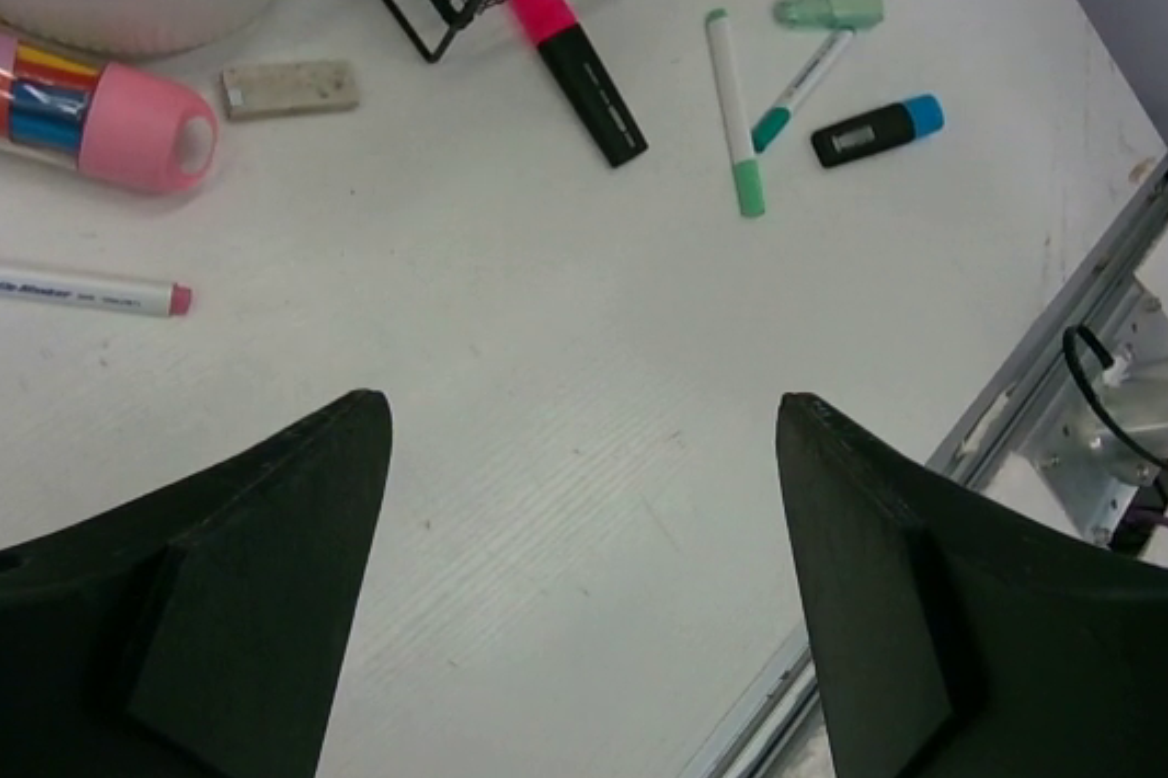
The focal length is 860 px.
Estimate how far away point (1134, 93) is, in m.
0.737
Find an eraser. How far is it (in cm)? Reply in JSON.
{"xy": [285, 88], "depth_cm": 35.9}
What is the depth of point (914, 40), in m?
0.577
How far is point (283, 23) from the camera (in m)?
0.375
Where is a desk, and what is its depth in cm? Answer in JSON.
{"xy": [568, 369], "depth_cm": 40.4}
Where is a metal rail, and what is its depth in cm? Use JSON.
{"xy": [1048, 369], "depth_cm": 56.7}
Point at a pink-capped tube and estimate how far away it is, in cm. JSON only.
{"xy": [62, 112], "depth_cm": 29.4}
